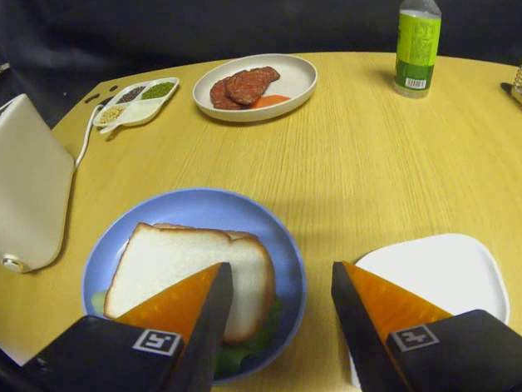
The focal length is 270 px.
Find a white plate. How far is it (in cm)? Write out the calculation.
Position in the image: (292, 81)
Edge pixels: (192, 98), (317, 79)
Apparent size = √((317 - 192)² + (98 - 79)²) = 126 px
True size ≈ 20.7 cm
Distance from the camera = focal length × true size / apparent size = 270 × 20.7 / 126 = 44.4 cm
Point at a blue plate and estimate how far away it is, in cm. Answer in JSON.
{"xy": [177, 205], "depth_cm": 25.8}
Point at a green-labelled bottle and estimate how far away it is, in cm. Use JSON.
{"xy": [417, 39], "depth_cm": 31.0}
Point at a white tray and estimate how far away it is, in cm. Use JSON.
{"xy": [450, 273], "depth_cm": 18.4}
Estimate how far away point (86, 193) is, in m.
0.305
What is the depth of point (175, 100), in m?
0.463
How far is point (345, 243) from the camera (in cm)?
23.4
